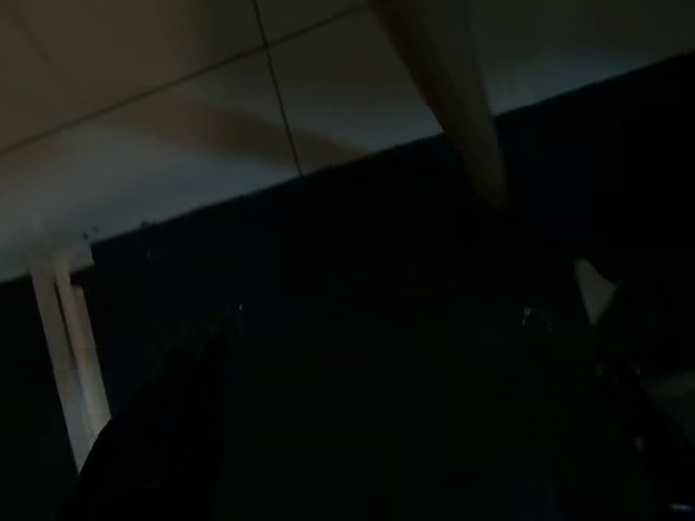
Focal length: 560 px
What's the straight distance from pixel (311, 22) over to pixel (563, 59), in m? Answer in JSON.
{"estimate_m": 0.314}

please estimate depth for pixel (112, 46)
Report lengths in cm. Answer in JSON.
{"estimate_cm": 80.5}

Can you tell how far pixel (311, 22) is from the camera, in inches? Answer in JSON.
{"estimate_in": 28.5}

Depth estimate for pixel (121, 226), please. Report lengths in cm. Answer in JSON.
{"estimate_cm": 77.6}

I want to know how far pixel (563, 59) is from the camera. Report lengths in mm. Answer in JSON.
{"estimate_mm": 644}

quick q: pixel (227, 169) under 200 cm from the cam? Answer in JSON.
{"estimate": true}

